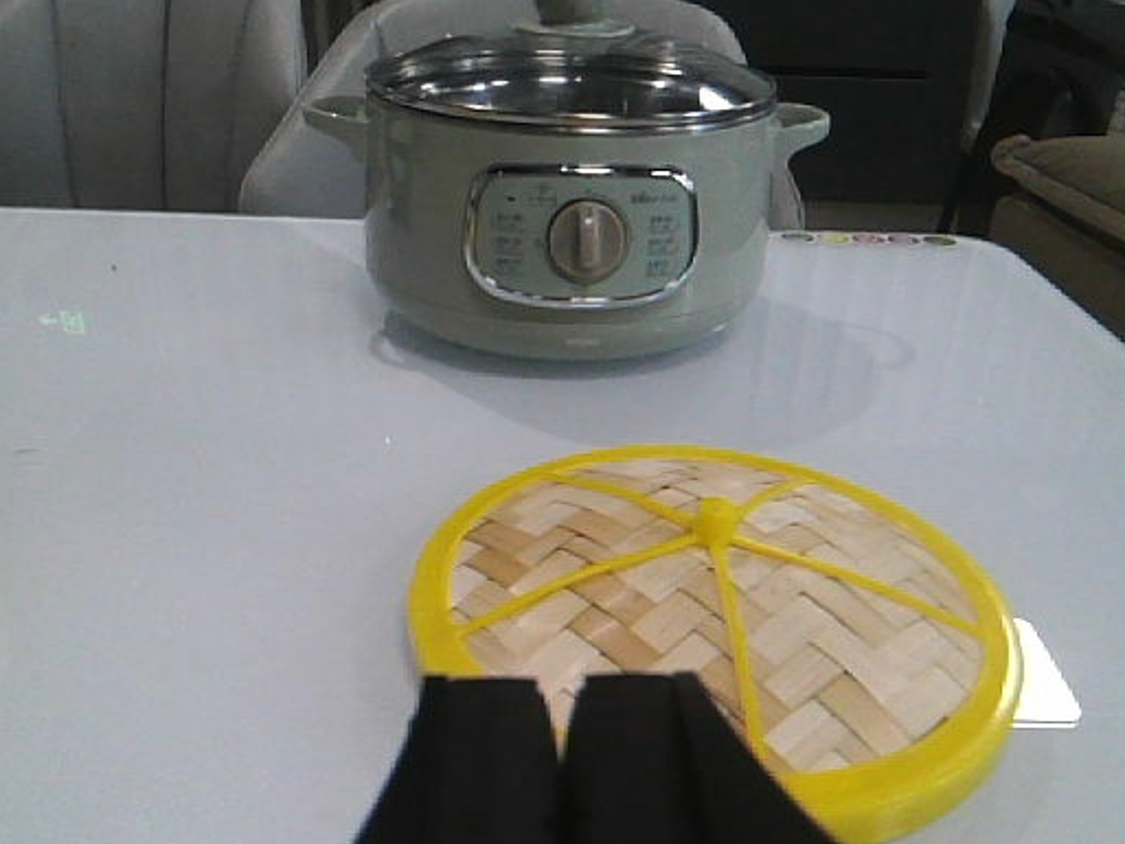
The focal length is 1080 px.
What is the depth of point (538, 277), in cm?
55.8
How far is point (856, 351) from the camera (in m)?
0.657
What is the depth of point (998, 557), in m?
0.462
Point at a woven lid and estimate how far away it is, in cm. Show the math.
Position in the image: (847, 636)
Endpoints: (461, 510), (1008, 726)
Size in pixels = √((1008 − 461)² + (726 − 510)²) = 588 px
True size ≈ 21.5 cm
Distance = focal length × true size ÷ size in pixels = 1080 × 21.5 ÷ 588 = 39.5 cm
